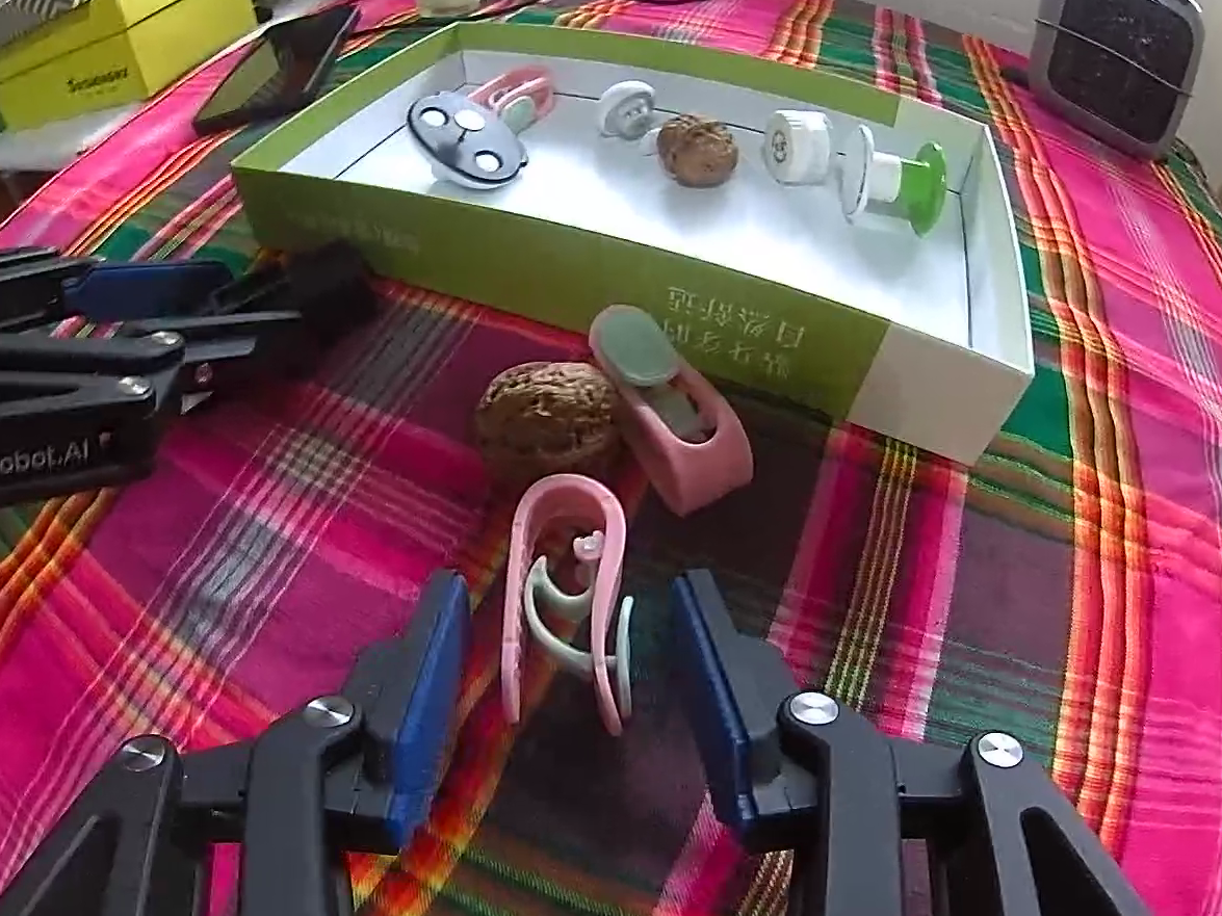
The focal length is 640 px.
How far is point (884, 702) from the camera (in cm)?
11.1
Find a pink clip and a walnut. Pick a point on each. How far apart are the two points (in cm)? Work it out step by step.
Pink clip: at (680, 427), depth ≈ 13.2 cm
Walnut: at (542, 418), depth ≈ 12.8 cm
Offset in the image plane ≈ 2.9 cm
Depth offset = 13.2 - 12.8 = 0.4 cm
Total distance = √(offset in the image plane² + depth offset²) = √(2.9² + 0.4²) = 2.9 cm
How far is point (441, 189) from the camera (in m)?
0.22
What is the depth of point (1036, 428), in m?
0.15
